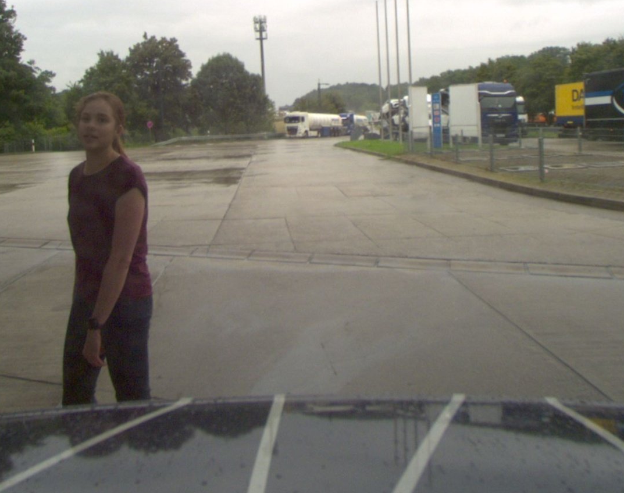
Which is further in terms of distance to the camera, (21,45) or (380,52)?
(21,45)

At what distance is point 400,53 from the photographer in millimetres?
30203

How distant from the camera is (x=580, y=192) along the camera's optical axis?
10.8m

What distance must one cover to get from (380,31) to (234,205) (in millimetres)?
27823

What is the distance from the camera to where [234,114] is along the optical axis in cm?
6244

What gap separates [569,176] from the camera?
1293 centimetres

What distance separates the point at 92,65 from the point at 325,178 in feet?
147

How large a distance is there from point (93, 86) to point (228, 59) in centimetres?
1745

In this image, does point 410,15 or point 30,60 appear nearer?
point 410,15

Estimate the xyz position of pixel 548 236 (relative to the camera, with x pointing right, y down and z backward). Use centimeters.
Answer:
(329, -19, -780)

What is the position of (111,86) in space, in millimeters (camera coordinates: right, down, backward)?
(-21043, -16349, -51865)

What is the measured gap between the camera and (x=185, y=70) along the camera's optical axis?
56.1 metres

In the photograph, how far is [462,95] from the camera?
78.0 ft

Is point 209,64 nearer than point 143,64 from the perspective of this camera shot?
No

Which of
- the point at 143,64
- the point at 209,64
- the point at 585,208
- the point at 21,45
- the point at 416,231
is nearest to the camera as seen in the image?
the point at 416,231

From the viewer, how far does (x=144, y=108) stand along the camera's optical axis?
2045 inches

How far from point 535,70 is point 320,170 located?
185 feet

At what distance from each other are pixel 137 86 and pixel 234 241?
52.4 metres

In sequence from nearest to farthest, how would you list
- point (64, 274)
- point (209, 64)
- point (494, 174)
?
point (64, 274)
point (494, 174)
point (209, 64)

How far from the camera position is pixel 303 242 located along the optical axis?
764 centimetres

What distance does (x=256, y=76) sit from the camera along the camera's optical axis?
6349 cm

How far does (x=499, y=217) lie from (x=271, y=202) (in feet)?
15.4

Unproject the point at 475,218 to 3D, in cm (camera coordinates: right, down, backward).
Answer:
(276, -52, -932)
